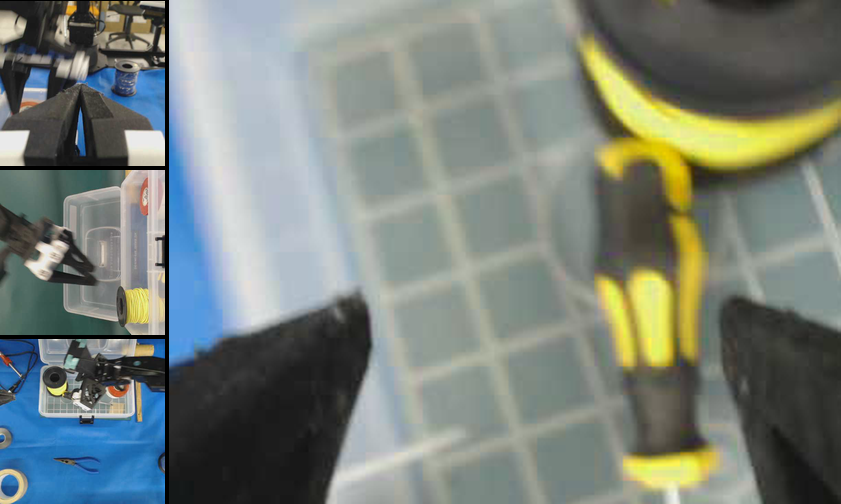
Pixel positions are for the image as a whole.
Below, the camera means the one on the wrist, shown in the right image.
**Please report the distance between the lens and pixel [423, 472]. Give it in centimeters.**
About 33.4 centimeters

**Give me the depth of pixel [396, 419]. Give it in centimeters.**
About 33.7 centimeters

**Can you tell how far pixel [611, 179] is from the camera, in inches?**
About 12.4 inches

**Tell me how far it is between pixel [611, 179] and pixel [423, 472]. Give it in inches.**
About 3.9 inches

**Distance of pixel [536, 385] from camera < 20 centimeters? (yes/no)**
No

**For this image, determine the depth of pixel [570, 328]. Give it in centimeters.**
About 32.9 centimeters

